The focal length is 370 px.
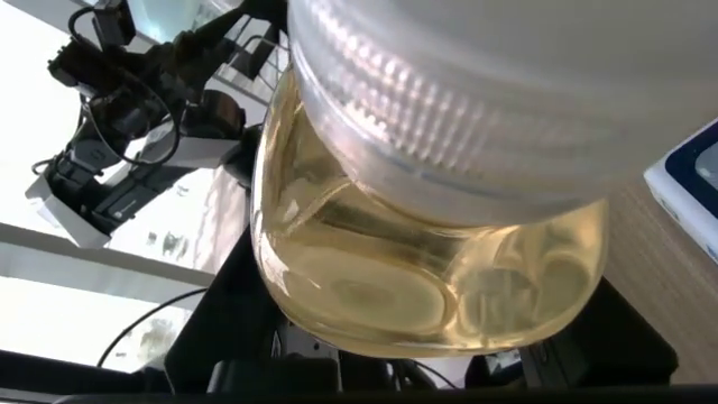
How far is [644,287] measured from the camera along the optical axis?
28.7 centimetres

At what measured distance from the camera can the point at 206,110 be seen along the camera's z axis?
479 mm

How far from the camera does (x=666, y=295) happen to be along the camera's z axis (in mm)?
275

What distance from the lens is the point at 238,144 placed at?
1.606ft

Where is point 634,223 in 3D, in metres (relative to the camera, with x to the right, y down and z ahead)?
(0.235, 0.020, 0.309)

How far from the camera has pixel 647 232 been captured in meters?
0.30

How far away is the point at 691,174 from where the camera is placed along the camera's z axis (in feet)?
0.81

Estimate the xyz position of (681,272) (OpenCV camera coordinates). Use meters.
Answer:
(0.244, 0.054, 0.274)

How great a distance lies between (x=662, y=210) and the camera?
298 millimetres

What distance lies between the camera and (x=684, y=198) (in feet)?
0.80

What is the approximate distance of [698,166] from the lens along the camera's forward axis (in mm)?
244

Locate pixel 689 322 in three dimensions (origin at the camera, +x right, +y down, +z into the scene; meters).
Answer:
(0.237, 0.087, 0.260)
